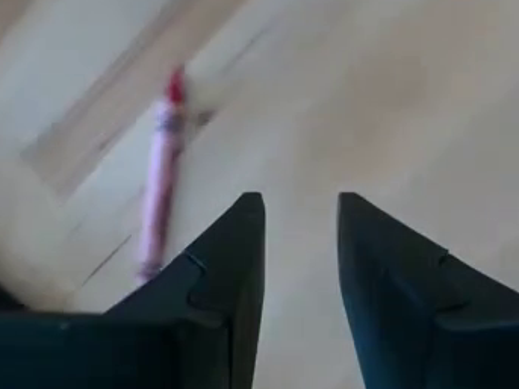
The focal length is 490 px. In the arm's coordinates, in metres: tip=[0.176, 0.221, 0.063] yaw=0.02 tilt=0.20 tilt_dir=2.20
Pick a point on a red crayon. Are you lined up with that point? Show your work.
Red crayon: at (159, 165)
Going straight down, the gripper lands at: (311, 147)
Gap right in the image ≈ -0.058 m
Gap up in the image ≈ -0.008 m
Image right, in the arm's axes = (cos(yaw), sin(yaw)) = (cos(0.02), sin(0.02)) = (1.000, 0.020)
Image up, in the arm's axes = (-sin(yaw), cos(yaw)) = (-0.020, 1.000)
Move = gap right × image right + gap up × image up = -0.058 × (1.000, 0.020) + (-0.008) × (-0.020, 1.000) = (-0.058, -0.009) m
Target = tip + move = (0.176, 0.221) + (-0.058, -0.009) = (0.118, 0.212) m
Distance to move = √((-0.058)² + (-0.009)²) = 0.059 m
Lined up (within 0.02 m)? 0.059 ≥ 0.02, so no
